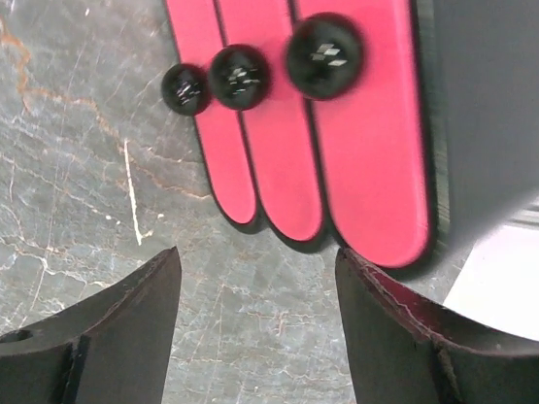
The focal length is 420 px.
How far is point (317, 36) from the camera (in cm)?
14.5
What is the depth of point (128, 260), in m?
0.276
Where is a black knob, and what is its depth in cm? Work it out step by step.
Position in the image: (325, 51)
Endpoints: (320, 14), (328, 99)
Span in pixels = sqrt((328 - 320)**2 + (99 - 14)**2) = 85 px
True span ~ 3.0 cm
Depth = focal length * true span / span in pixels = 420 * 3.0 / 85 = 14.8 cm
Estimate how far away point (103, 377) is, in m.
0.078
